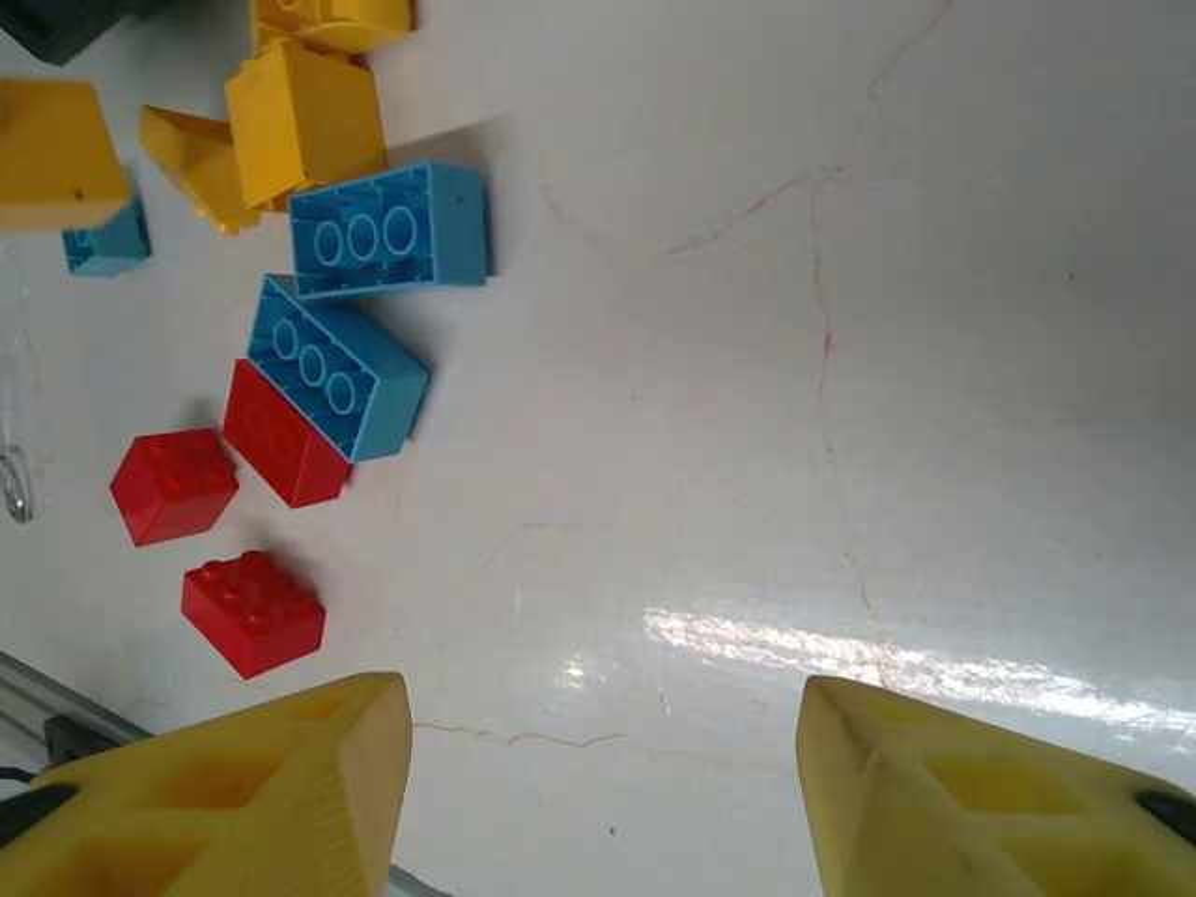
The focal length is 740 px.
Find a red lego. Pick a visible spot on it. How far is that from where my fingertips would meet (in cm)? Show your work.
Where the fingertips would meet: at (604, 711), depth ≈ 9.4 cm
Red lego: at (258, 617), depth ≈ 26.6 cm
Forward = object depth − fingertip depth = 26.6 − 9.4 = 17.2 cm
Right of the fingertips ≈ -12.4 cm
Down from the fingertips ≈ 2.8 cm
Total distance = √(forward² + right² + down²) = √(17.2² + (-12.4)² + 2.8²) = 21.4 cm
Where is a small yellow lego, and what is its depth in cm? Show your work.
Position in the image: (305, 116)
Opposite edges: (290, 40), (317, 185)
Apparent span = √((317 − 290)² + (185 − 40)²) = 147 px
Actual span ≈ 4.1 cm
Depth = focal length × actual span / apparent span = 740 × 4.1 / 147 = 20.6 cm
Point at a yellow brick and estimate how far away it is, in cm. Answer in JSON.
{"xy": [189, 148], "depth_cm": 24.2}
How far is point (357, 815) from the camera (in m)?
0.08
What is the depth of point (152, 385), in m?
0.34
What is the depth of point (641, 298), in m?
0.18
